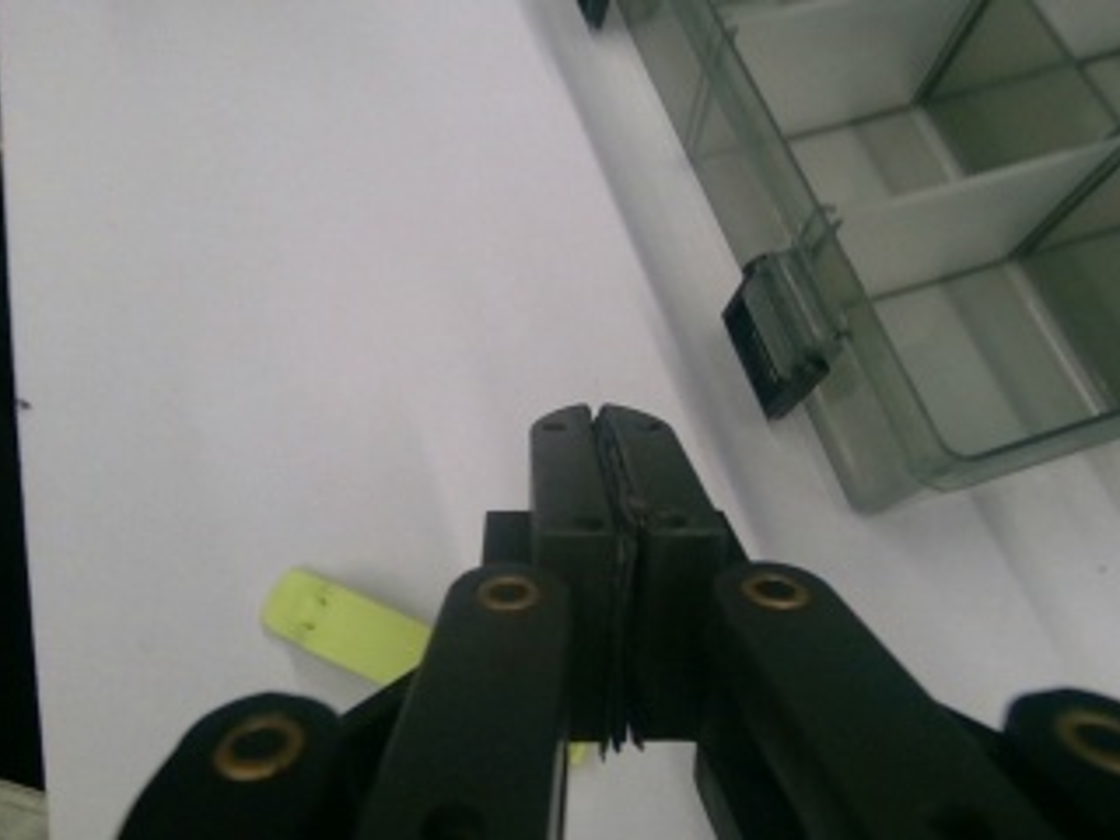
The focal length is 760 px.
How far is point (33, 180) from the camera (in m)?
0.189
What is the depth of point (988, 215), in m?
0.151
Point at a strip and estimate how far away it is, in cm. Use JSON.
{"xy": [337, 624], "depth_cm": 14.5}
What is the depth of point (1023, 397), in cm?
16.7
